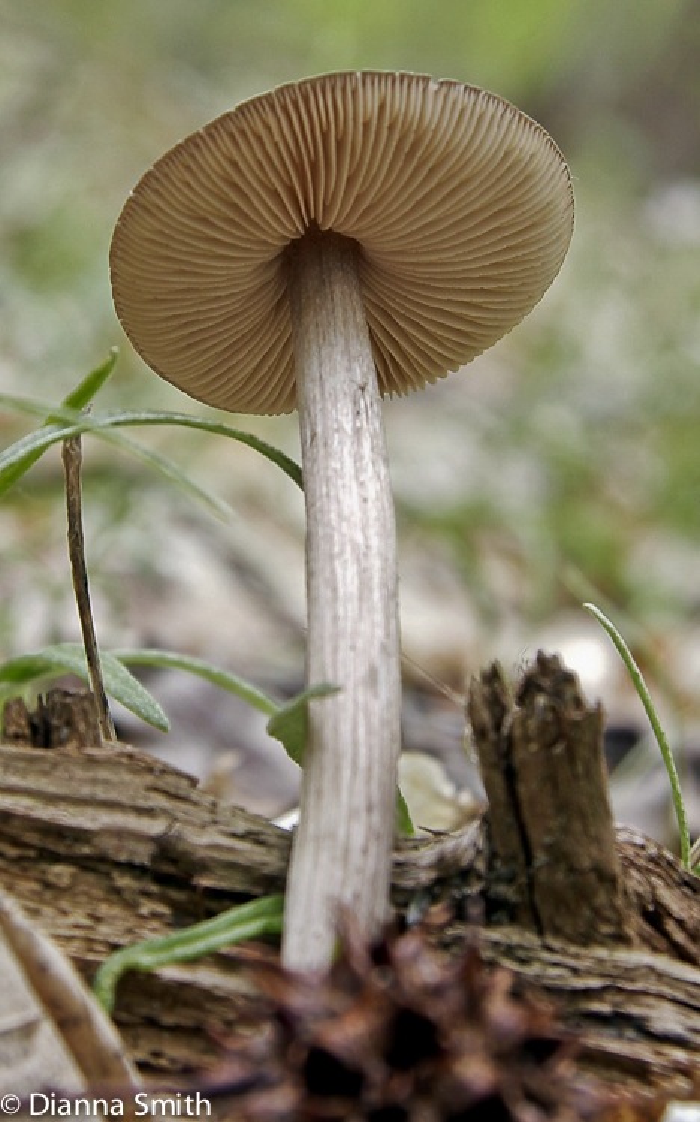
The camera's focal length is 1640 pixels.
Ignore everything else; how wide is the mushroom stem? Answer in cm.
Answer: 0.9
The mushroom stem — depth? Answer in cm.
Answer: 16.9
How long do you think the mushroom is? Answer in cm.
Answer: 9.8
